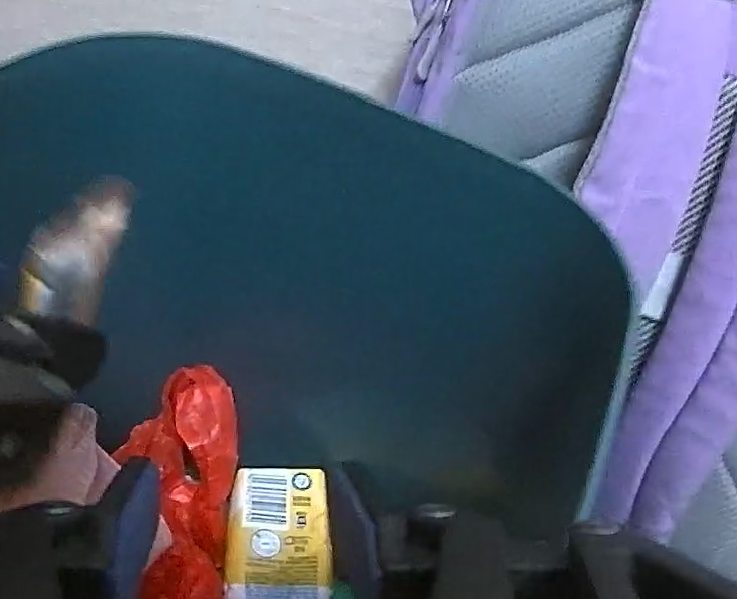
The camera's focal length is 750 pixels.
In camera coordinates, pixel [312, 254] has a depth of 30.7 cm.
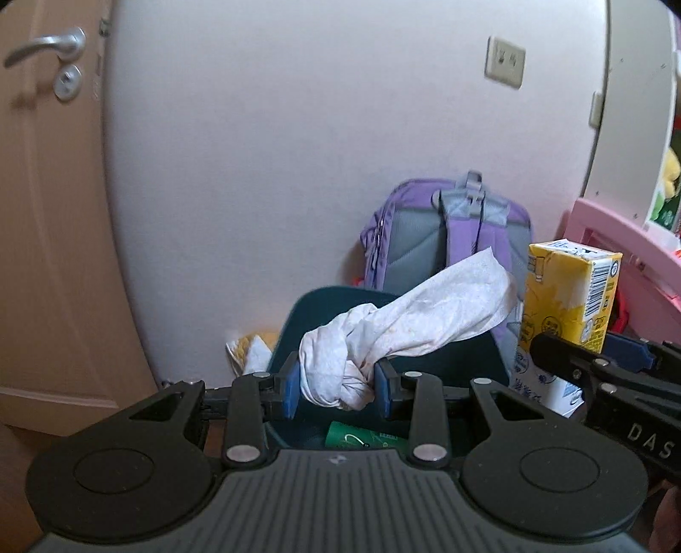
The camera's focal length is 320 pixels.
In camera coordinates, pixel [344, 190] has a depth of 56.6 cm.
